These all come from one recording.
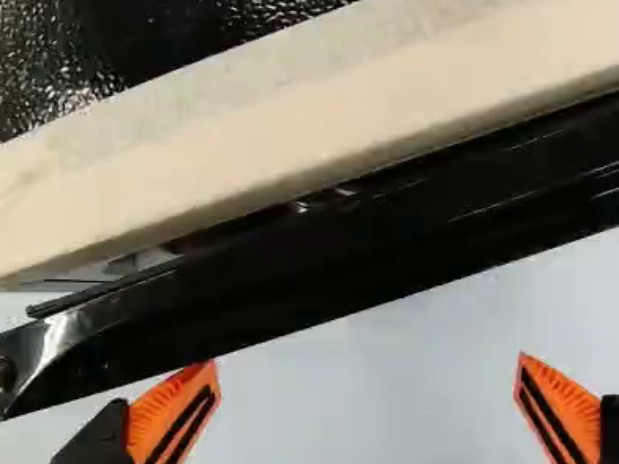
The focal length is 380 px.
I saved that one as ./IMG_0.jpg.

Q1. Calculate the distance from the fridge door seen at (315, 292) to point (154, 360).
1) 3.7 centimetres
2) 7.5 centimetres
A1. 2

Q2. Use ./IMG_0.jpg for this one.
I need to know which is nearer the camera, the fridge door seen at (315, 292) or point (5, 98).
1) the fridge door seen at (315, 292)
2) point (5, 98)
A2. 1

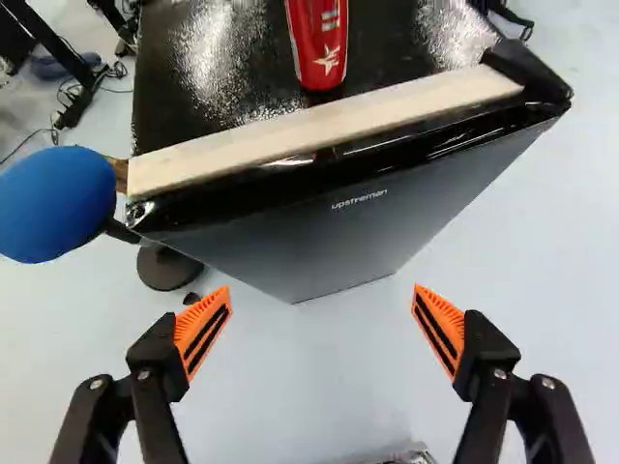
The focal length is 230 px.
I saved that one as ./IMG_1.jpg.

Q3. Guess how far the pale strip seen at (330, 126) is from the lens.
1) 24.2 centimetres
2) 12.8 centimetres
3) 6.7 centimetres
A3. 1

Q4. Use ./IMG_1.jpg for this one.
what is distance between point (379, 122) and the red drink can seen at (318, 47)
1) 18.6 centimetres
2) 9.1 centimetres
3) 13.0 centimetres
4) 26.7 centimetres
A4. 2

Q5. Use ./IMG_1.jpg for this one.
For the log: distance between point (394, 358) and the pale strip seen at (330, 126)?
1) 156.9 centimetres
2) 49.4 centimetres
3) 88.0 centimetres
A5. 3

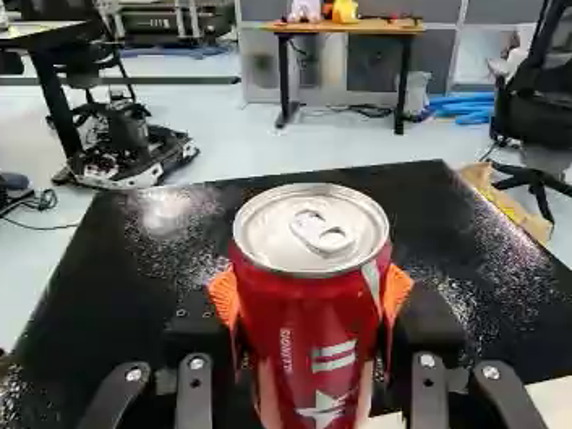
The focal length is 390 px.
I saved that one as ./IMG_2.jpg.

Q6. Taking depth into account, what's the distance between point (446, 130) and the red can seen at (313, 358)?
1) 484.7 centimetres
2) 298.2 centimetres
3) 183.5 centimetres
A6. 2

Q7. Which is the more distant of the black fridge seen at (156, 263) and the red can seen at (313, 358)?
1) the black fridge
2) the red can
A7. 1

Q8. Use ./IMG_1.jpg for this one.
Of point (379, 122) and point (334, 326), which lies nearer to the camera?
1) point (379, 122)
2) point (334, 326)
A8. 1

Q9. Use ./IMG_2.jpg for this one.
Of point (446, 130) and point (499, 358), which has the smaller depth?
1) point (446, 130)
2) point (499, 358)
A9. 2

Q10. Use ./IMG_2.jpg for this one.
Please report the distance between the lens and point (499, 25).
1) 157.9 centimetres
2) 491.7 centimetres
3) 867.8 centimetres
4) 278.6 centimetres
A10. 4

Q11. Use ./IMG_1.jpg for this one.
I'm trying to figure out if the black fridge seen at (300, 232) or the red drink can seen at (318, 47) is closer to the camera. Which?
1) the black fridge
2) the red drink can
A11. 2

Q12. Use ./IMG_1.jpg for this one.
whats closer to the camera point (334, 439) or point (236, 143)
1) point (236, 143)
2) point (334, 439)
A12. 1

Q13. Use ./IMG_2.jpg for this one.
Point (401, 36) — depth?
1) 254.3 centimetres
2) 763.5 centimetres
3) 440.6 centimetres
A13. 1

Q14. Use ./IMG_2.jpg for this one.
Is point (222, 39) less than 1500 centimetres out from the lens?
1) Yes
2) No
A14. 1

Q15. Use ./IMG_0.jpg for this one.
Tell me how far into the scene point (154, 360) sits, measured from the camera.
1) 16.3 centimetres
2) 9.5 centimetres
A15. 1

